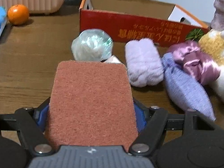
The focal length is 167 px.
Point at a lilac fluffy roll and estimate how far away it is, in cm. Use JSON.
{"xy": [143, 63], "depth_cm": 23.3}
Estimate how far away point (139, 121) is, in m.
0.110
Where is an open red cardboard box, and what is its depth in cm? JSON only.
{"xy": [138, 31], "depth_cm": 36.1}
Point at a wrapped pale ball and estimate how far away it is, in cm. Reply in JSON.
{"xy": [92, 45], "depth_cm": 25.0}
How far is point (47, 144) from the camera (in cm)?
6.3
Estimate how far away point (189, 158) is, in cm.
4.7
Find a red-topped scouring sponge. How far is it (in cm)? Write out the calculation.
Location: (92, 102)
Edges: (48, 103), (141, 108)
Apparent size = sqrt((141 - 48)^2 + (108 - 103)^2) = 93 px
Real size ≈ 7.1 cm
Distance from the camera = focal length * real size / apparent size = 167 * 7.1 / 93 = 12.7 cm
